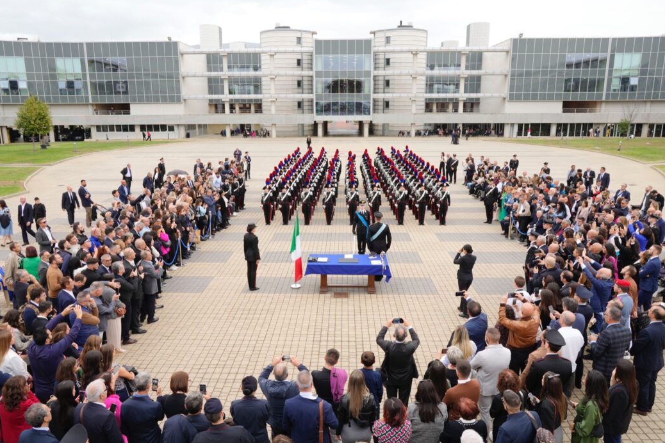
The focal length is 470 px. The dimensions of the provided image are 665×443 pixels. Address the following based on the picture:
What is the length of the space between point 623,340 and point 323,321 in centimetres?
534

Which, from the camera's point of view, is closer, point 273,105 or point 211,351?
point 211,351

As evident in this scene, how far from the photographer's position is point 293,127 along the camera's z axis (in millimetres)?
70650

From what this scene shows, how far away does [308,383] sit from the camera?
4905 mm

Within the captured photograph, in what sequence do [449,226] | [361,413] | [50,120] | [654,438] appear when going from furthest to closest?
[50,120], [449,226], [654,438], [361,413]

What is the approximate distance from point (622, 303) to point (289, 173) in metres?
16.1

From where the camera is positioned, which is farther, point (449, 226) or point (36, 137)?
point (36, 137)

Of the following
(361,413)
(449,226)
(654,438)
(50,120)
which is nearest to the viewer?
(361,413)

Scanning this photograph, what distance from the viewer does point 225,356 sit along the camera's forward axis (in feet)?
27.6

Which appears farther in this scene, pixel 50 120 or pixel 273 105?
pixel 273 105

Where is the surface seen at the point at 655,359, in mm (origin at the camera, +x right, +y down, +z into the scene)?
(4387, 1874, 6467)

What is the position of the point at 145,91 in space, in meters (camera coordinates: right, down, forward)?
(-25.83, -17.88, 65.20)

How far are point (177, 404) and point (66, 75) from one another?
71.2 m

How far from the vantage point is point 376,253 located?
12.4 metres

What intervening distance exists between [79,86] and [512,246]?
65856 mm

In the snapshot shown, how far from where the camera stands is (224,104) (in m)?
72.0

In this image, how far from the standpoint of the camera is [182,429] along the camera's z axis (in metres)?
4.59

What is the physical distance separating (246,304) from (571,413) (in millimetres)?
6705

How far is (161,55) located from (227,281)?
6042 centimetres

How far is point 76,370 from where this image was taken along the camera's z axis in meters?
5.74

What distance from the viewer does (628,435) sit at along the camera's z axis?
6312 mm

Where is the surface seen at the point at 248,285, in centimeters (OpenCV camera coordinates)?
(-208, 159, 1181)

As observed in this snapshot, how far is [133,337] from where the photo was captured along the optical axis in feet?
30.3
